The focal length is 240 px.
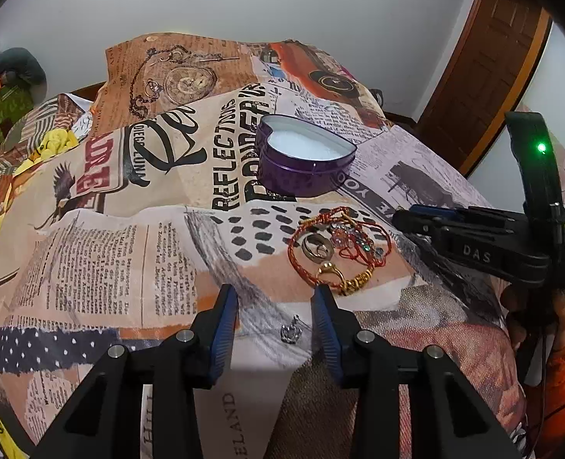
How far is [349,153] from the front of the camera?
22.1 centimetres

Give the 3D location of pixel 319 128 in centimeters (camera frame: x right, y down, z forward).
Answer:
(4.0, -10.9, 23.9)

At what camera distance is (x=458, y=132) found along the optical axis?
1.44 metres

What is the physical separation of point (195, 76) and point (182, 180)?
0.43 m

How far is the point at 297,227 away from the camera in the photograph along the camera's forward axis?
0.17 m

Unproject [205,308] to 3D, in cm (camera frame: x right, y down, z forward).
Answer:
(-4.3, 4.4, 12.4)

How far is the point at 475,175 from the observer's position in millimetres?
934

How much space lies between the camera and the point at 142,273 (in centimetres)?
12.9

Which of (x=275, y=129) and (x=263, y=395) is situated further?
(x=275, y=129)

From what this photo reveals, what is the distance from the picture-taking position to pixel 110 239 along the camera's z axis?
0.447 ft

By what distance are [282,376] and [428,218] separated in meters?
0.16

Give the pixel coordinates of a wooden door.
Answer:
[488, 67]

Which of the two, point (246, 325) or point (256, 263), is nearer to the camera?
point (246, 325)

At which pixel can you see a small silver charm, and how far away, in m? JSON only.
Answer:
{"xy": [291, 330], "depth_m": 0.116}

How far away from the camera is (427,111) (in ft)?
5.55

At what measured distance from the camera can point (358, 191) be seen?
0.744ft

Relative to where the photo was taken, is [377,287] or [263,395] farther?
[377,287]

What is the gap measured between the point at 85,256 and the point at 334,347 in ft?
0.53

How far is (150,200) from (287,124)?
0.516 ft

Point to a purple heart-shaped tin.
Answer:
[306, 156]
